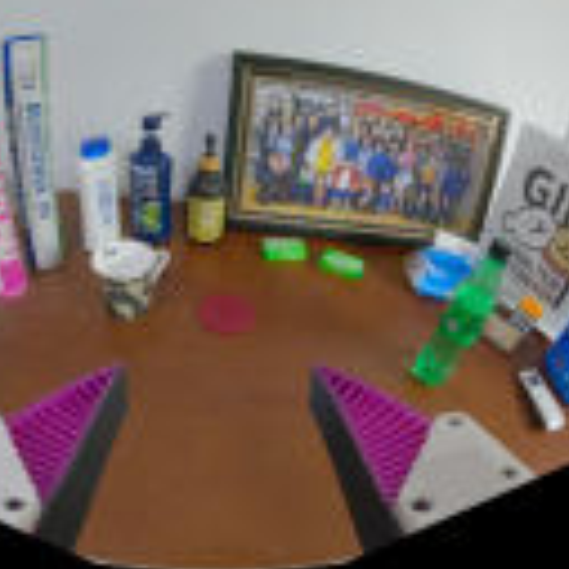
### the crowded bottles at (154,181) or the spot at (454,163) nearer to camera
the crowded bottles at (154,181)

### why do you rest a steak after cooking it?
Resting lets the juices settle back into the meat, so less runs out when you cut it.

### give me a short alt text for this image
A two-jaw gripper reaches over a brown table with bottles, a cup and a framed group photo along the back.

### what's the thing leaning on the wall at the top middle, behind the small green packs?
It's a framed group photo.

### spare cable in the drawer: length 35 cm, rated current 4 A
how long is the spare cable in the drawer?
The spare cable is 35 cm long.

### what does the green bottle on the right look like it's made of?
It looks like clear green plastic.

